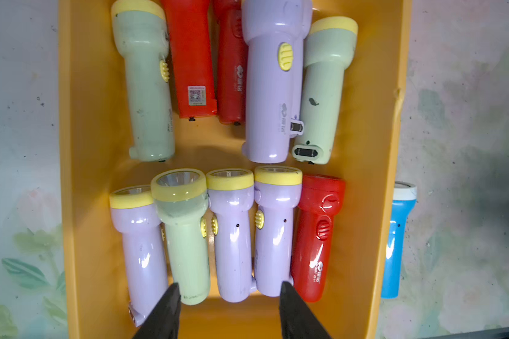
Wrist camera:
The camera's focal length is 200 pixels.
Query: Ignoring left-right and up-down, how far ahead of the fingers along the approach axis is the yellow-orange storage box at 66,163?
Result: 6.0 cm
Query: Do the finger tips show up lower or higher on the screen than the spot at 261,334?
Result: higher
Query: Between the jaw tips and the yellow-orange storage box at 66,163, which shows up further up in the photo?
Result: the yellow-orange storage box at 66,163
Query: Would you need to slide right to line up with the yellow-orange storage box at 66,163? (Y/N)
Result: N
